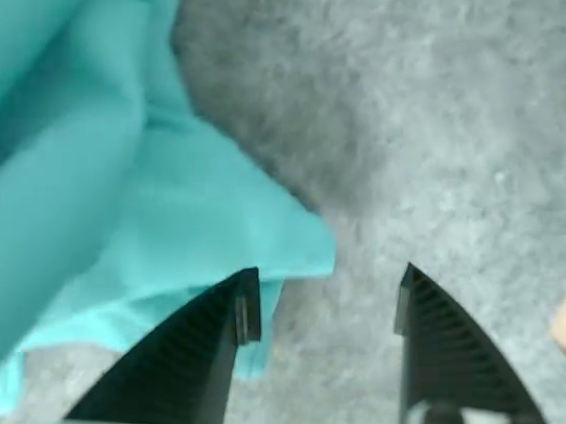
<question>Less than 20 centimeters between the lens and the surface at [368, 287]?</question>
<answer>Yes.</answer>
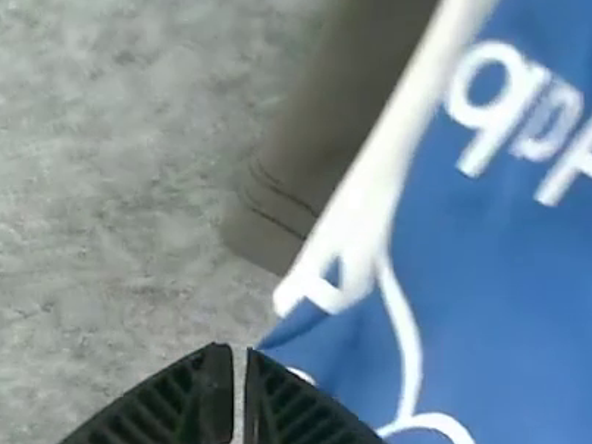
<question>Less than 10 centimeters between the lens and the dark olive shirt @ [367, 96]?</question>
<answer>No.</answer>
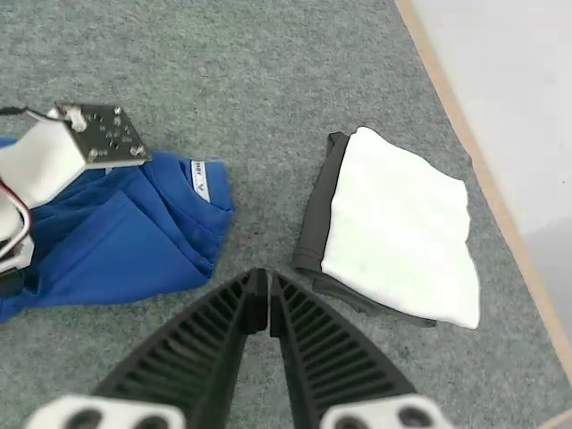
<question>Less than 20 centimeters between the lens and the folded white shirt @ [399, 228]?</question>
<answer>No.</answer>
